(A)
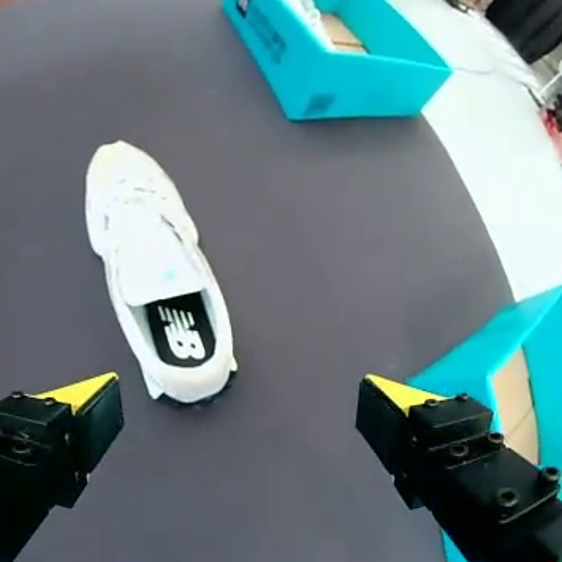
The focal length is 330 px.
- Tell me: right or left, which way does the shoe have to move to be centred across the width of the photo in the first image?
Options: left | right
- right
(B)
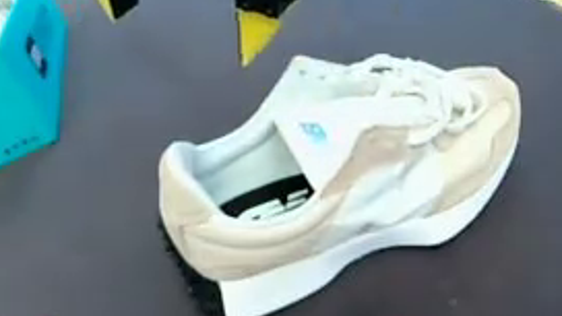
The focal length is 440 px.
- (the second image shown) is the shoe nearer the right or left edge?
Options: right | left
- right
